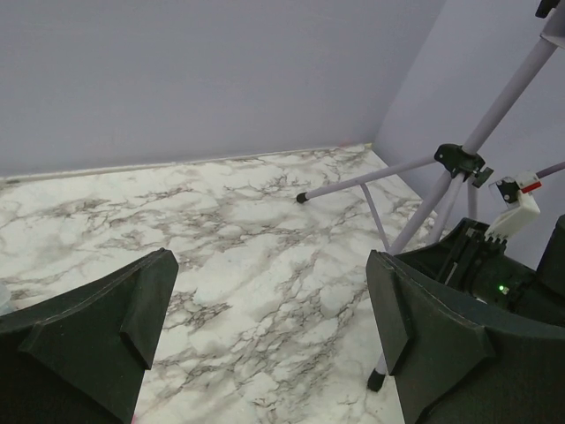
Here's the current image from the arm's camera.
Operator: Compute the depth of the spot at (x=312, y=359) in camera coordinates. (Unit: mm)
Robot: Around 476 mm.
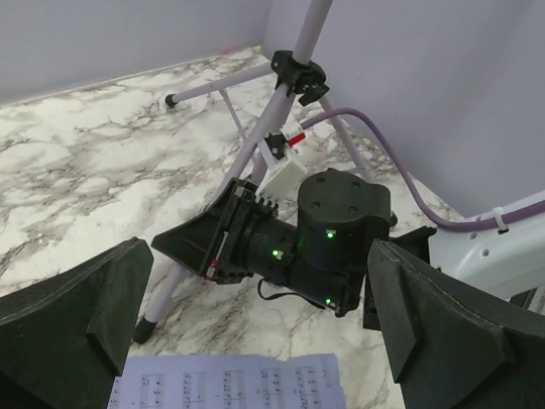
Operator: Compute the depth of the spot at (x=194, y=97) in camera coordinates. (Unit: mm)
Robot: Around 716 mm.
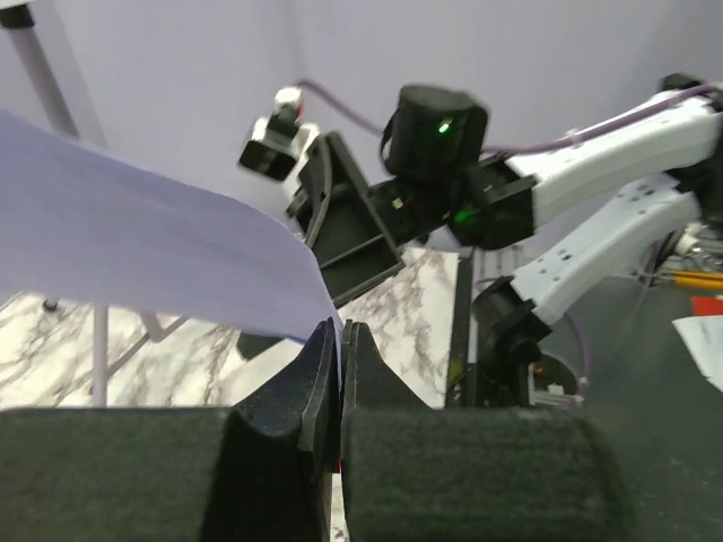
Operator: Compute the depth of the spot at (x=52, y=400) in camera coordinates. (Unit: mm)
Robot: Around 572 mm.
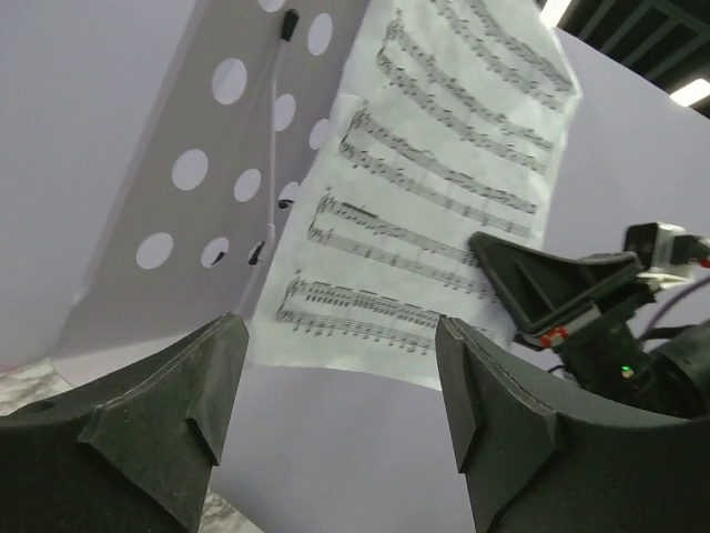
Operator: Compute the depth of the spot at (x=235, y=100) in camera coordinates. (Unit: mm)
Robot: Around 201 mm.
